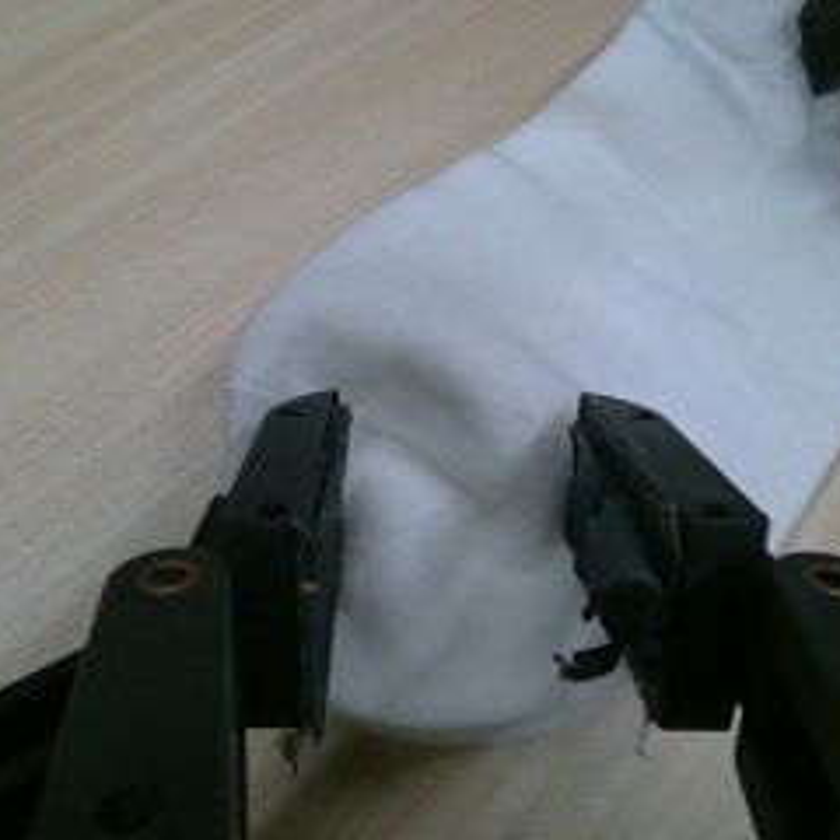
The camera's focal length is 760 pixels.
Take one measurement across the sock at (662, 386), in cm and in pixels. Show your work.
Physical size ≈ 7.8 cm
Edges: (449, 168), (794, 521)
Apparent size = √((794 - 449)² + (521 - 168)²) = 494 px
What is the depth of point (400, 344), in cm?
10.2
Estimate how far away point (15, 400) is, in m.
0.117
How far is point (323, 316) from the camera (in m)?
0.103
